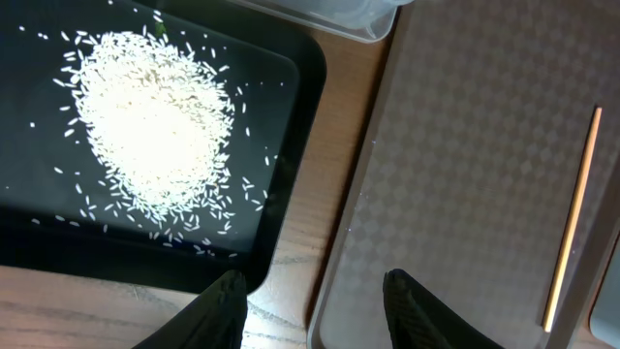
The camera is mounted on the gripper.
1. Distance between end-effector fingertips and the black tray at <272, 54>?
186 millimeters
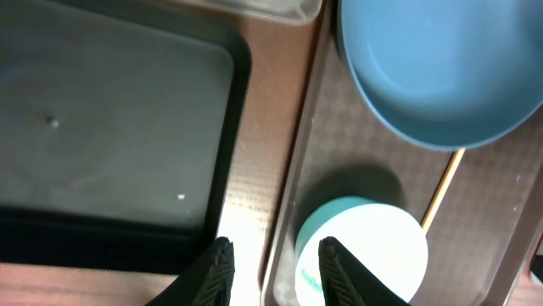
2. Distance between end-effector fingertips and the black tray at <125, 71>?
182 millimeters
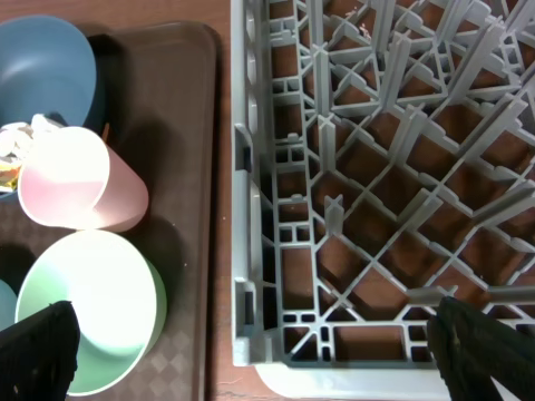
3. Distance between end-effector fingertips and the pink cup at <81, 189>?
249 millimeters
